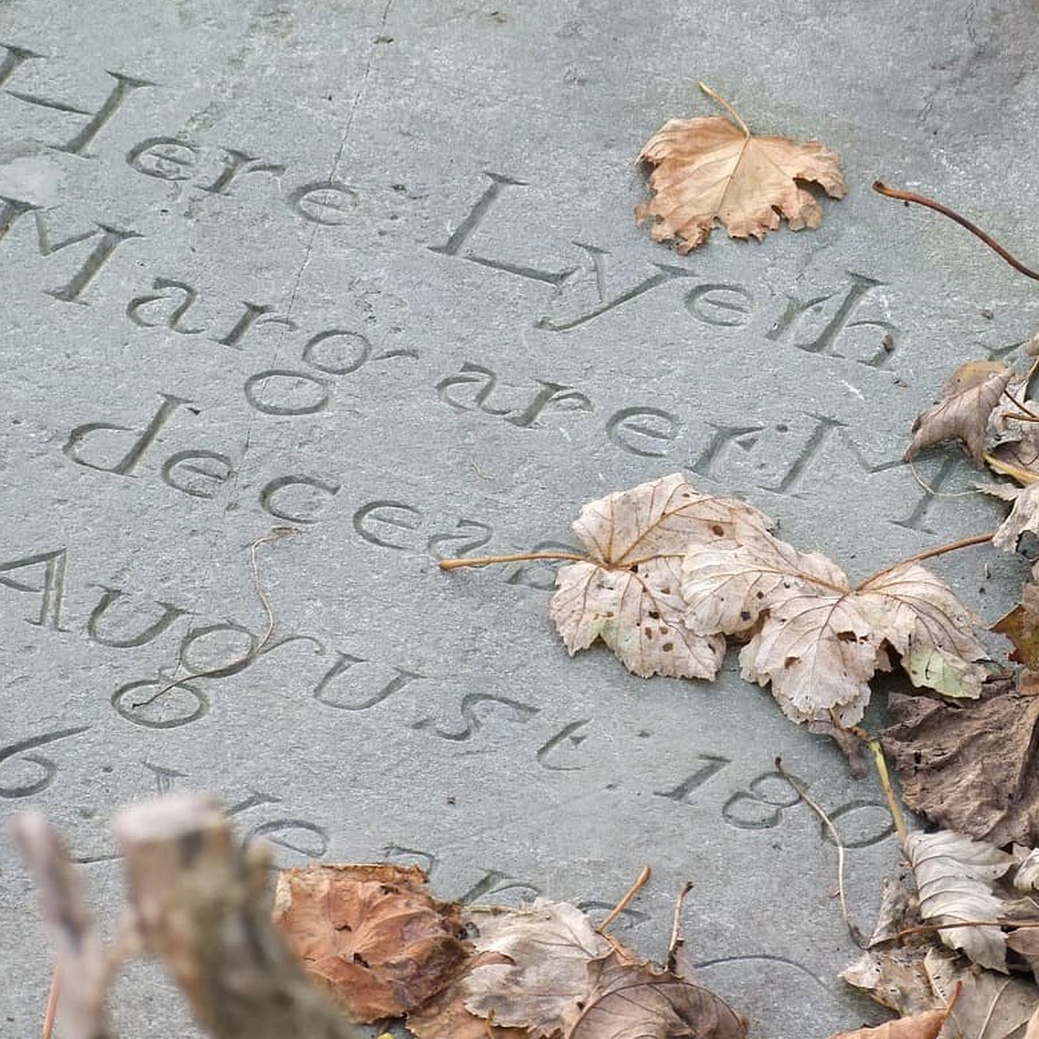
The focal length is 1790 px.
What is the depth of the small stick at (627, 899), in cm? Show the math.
Opposite edges: (651, 868), (600, 932)
Actual size ≈ 8.8 cm
Apparent size = sqrt((651 - 600)^2 + (932 - 868)^2) = 82 px
Distance from the camera = focal length * actual size / apparent size = 1790 * 8.8 / 82 = 192.1 cm
